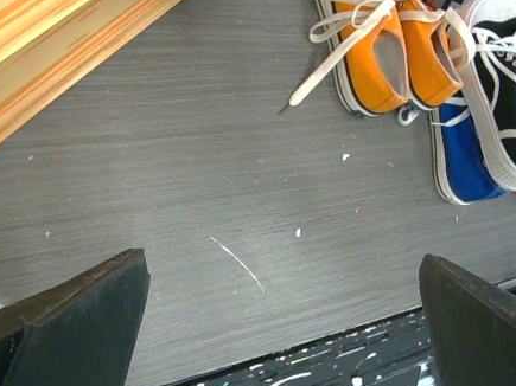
[INFO] fingertips to the orange shoe at <358, 24> (centimeters): 40.4
